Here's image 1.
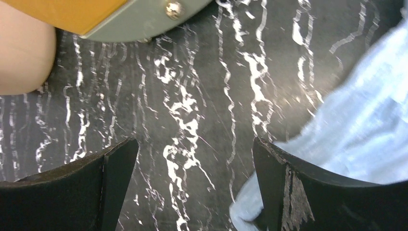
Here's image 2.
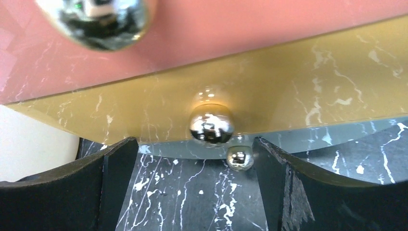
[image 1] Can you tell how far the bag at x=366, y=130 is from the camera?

Approx. 16.7 centimeters

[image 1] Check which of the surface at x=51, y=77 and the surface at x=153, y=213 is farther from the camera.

The surface at x=51, y=77

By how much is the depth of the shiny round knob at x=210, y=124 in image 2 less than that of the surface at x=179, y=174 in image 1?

19.9 centimeters

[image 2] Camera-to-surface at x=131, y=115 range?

Approx. 11.4 centimeters

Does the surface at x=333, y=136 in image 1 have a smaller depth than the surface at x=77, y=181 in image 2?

Nope

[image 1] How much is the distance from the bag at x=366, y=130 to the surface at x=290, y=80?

Approx. 9.7 centimeters

